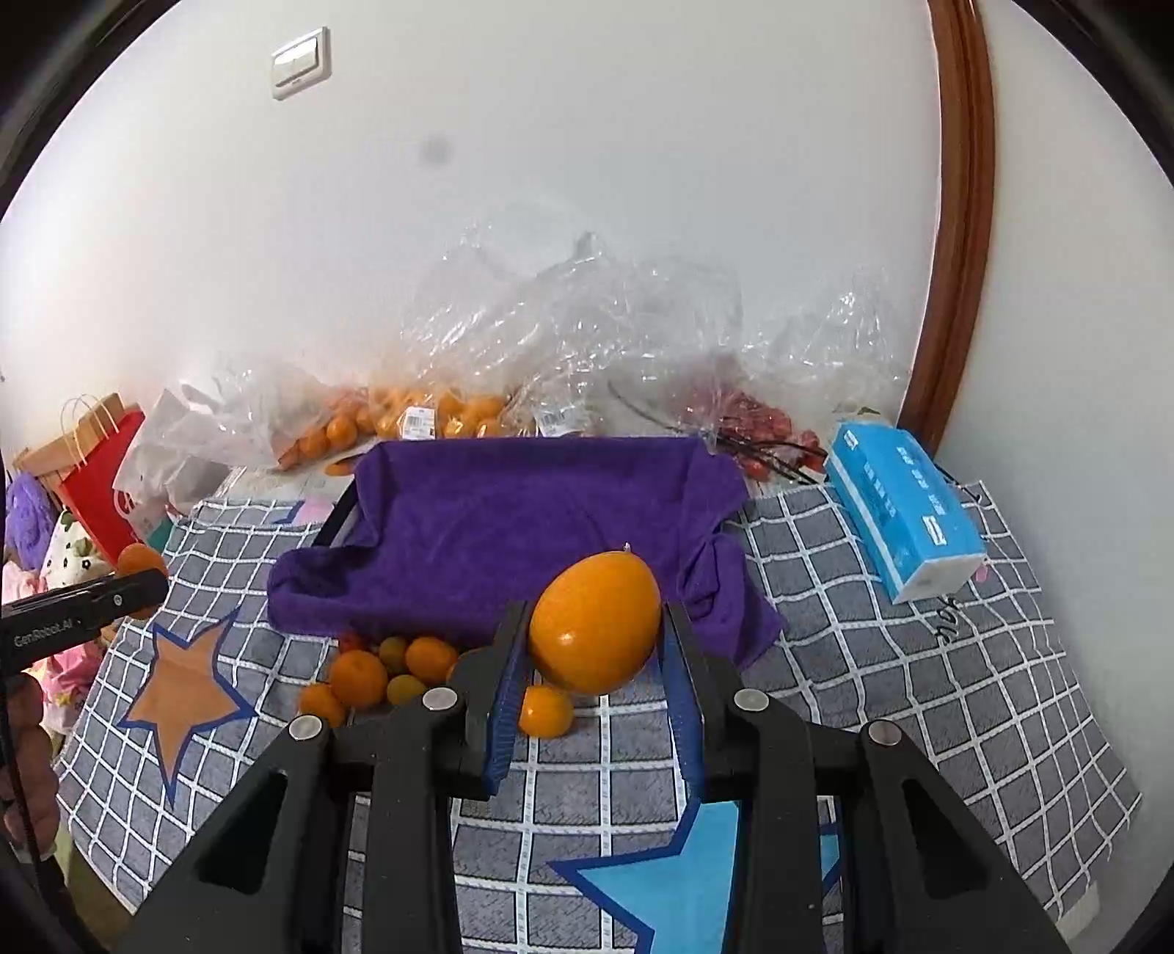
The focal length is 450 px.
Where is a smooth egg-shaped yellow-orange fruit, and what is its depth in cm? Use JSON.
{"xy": [595, 624], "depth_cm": 10.0}
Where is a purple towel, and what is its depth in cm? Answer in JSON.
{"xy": [529, 529], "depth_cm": 37.0}
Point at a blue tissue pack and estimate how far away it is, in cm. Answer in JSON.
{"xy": [907, 511], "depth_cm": 27.4}
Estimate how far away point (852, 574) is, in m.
0.295
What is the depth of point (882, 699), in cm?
22.5
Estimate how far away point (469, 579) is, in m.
0.331
